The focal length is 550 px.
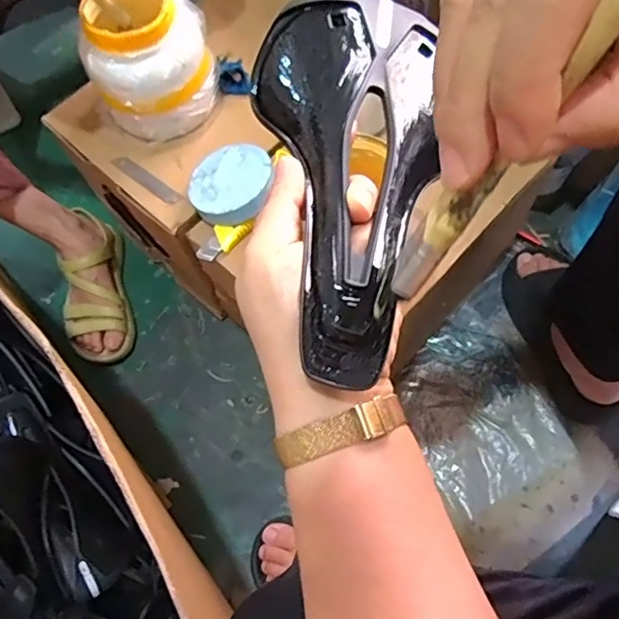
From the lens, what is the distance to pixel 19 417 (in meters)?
0.636

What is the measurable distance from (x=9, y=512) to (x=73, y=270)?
341 millimetres

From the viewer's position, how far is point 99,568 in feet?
2.041

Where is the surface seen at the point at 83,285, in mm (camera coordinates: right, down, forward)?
(-314, -31, 796)

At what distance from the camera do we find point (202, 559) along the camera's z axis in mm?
706

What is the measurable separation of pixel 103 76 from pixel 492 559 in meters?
0.720

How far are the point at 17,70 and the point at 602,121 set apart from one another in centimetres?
114.3

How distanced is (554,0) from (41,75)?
3.682 ft

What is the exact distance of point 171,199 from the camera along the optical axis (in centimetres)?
63.3

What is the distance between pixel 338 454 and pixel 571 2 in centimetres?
17.7

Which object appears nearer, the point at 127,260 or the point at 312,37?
the point at 312,37

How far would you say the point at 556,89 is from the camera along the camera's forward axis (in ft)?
0.467

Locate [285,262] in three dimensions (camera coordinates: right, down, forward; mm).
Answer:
(-10, -20, 245)

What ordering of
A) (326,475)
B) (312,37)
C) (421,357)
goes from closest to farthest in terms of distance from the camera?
1. (326,475)
2. (312,37)
3. (421,357)

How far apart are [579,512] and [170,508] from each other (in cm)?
53.9

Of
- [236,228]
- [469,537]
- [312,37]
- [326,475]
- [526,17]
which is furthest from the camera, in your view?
[469,537]

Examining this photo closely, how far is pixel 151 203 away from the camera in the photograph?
636mm

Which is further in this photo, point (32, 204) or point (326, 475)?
point (32, 204)

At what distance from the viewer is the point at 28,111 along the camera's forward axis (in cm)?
102.1

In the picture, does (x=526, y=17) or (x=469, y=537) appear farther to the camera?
(x=469, y=537)

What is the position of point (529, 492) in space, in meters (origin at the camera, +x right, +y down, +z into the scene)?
(0.294, 0.245, 0.714)

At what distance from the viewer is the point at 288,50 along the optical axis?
328mm

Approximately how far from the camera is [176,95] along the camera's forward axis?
2.023ft
